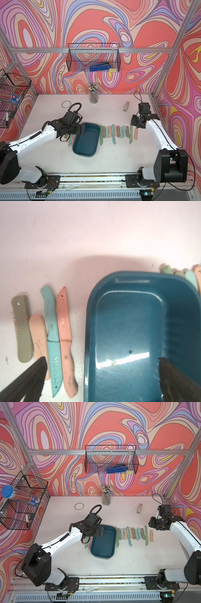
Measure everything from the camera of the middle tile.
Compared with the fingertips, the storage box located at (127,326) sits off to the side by 4.9 cm to the right.
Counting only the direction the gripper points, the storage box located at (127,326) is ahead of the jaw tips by 9.8 cm.
